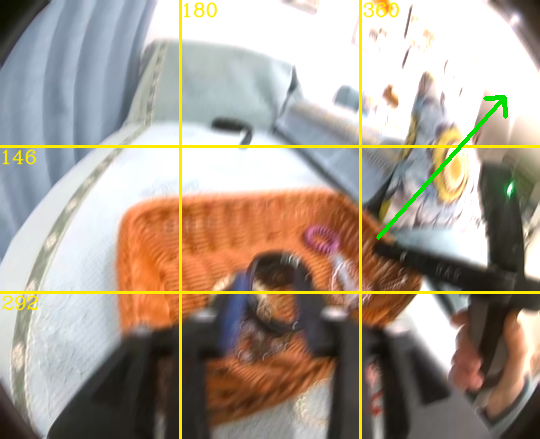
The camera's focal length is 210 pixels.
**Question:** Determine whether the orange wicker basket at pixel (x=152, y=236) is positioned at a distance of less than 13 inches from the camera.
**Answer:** yes

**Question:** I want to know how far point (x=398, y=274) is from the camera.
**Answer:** roughly 8.1 inches

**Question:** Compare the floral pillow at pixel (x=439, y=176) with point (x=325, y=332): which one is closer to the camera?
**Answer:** point (x=325, y=332)

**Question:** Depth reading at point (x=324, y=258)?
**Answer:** roughly 9.8 inches

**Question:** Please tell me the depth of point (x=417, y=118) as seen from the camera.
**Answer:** roughly 12.5 inches

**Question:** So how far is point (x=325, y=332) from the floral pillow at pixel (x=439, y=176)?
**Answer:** roughly 17.0 inches

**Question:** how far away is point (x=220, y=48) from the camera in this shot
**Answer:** roughly 28.1 inches

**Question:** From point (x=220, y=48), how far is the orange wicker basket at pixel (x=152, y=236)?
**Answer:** roughly 39.9 inches

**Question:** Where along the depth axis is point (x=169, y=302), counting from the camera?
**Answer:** roughly 6.3 inches

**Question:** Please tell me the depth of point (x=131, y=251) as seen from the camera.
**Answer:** roughly 5.0 inches

